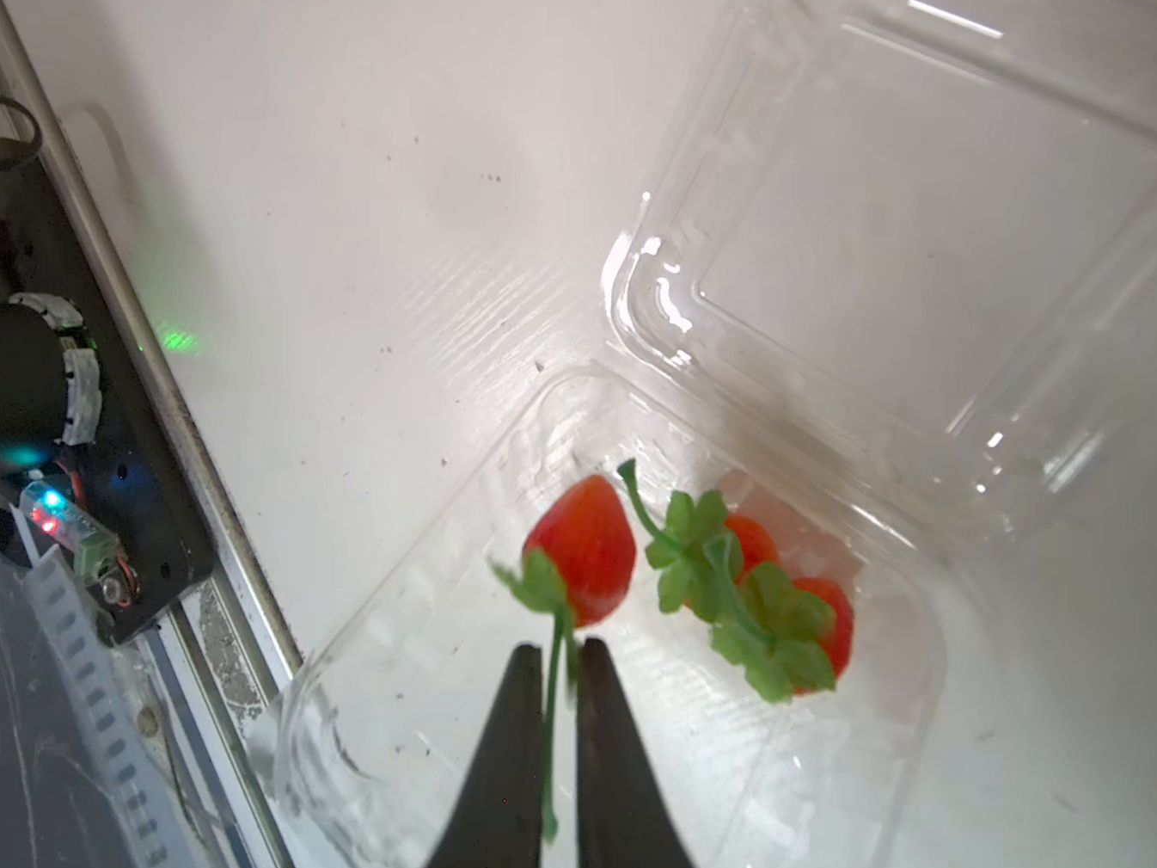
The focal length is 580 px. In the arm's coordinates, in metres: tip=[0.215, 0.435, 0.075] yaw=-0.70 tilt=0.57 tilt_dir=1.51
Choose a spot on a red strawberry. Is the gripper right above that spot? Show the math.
Red strawberry: pixel (585, 549)
Going straight down, the gripper lands at: (626, 552)
Gap right in the image ~ 0.002 m
Gap up in the image ~ 0.016 m
Image right, in the arm's axes = (cos(yaw), sin(yaw)) = (cos(-0.70), sin(-0.70)) = (0.765, -0.644)
Image up, in the arm's axes = (-sin(yaw), cos(yaw)) = (0.644, 0.765)
Move = gap right * image right + gap up * image up = 0.002 * (0.765, -0.644) + 0.016 * (0.644, 0.765) = (0.012, 0.011) m
New position = tip + move = (0.215, 0.435) + (0.012, 0.011) = (0.227, 0.446) m
Distance to move = sqrt(0.012**2 + 0.011**2) = 0.016 m
Lined up (within 0.02 m)? 0.016 < 0.02, so yes
